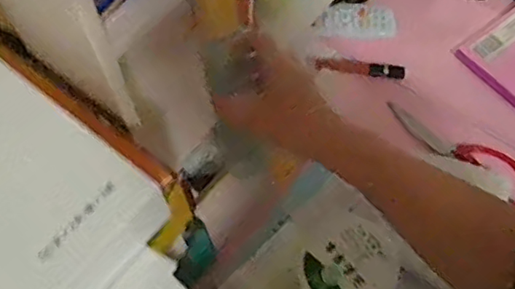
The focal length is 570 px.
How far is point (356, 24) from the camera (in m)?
0.738
